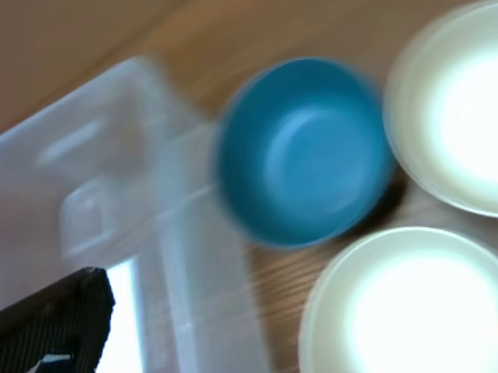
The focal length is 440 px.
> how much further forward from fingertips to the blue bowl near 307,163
30.6 cm or so.
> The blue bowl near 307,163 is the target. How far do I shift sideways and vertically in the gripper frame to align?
Go 0.6 cm left and 13.3 cm down.
